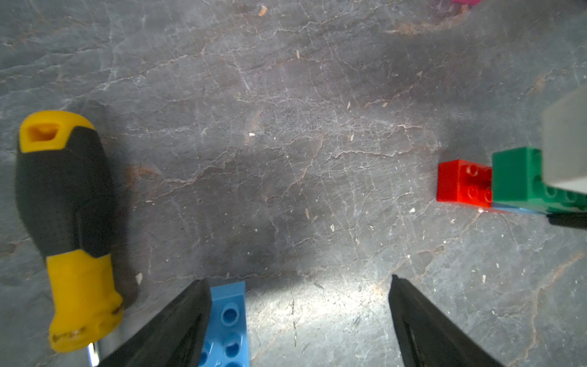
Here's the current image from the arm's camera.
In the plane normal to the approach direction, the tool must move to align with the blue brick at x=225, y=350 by 0.038 m left and 0.038 m down.
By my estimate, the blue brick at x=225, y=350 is 0.109 m from the camera.
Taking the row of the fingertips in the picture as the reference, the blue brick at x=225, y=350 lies below it.
